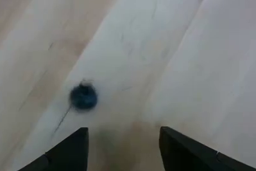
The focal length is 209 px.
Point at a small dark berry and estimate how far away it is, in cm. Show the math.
Location: (83, 97)
Edge pixels: (83, 83), (83, 112)
Size in the image = 112 - 83 = 29 px
True size ~ 1.5 cm
Depth = focal length * true size / size in the image = 209 * 1.5 / 29 = 10.8 cm
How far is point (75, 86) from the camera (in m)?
0.114
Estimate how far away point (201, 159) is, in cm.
6.9
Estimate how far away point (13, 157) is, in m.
0.107
